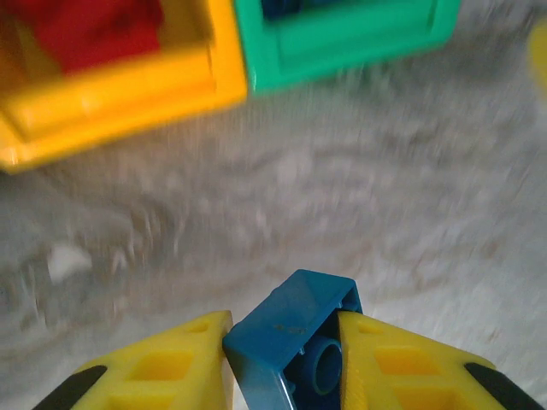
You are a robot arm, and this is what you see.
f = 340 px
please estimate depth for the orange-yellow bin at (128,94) about 15.3 cm
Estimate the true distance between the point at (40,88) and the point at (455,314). about 23.8 cm
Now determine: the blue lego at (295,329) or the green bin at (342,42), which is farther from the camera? the green bin
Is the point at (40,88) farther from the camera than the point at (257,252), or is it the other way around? the point at (257,252)
